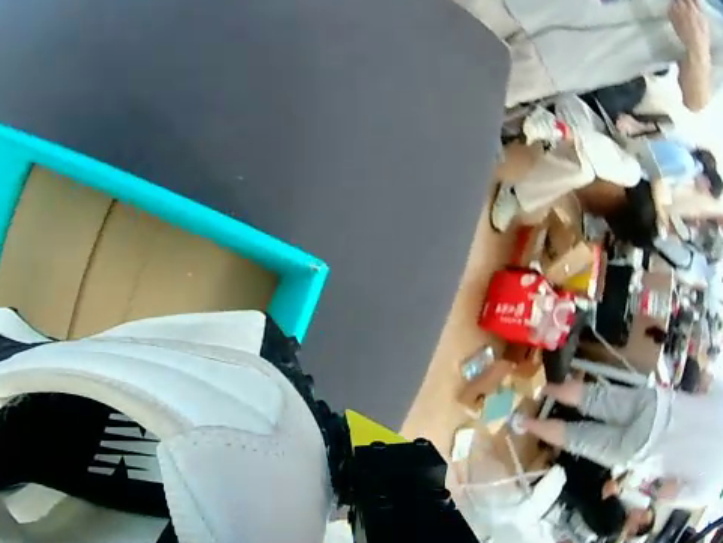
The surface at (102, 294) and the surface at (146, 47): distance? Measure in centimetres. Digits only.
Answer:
32.6
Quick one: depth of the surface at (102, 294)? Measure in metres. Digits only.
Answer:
0.259
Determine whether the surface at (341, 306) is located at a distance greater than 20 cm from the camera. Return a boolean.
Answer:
true
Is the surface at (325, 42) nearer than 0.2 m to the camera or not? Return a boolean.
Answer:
false
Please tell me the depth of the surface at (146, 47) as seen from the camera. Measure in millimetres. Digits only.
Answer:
266
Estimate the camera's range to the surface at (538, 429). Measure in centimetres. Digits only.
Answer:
140.2
